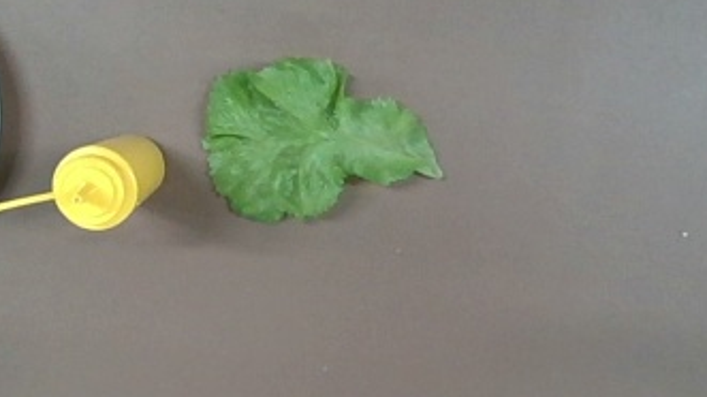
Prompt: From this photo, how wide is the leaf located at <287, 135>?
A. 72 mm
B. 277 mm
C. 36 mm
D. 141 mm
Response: D.

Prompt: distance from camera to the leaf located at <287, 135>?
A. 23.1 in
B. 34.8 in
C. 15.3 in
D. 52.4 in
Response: A.

